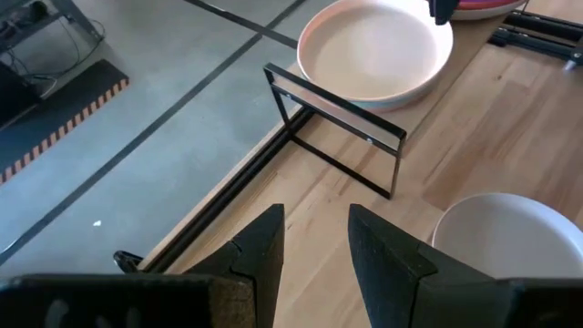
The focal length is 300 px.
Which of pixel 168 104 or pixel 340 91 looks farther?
pixel 168 104

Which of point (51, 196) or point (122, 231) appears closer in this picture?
point (122, 231)

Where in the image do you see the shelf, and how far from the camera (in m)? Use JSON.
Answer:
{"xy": [397, 160], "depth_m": 0.345}

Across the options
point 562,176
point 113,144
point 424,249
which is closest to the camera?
point 424,249

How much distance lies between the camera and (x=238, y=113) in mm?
1808

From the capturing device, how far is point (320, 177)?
0.49m

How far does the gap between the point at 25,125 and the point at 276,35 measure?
1.94 m

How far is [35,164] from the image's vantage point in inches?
74.96

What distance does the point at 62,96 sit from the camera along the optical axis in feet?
7.30

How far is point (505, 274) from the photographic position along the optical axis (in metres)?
0.37

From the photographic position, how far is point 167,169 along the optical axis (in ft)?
5.52

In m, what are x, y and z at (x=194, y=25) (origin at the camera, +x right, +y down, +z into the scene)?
(-0.811, -1.159, 2.402)

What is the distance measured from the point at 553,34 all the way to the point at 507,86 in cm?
14.4

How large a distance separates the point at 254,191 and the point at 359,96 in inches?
9.41

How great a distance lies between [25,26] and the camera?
2.26m

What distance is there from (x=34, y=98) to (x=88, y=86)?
43.2cm

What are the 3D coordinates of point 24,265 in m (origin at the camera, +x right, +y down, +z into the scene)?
(-1.415, 0.521, 1.534)

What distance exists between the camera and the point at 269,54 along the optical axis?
2.04 metres
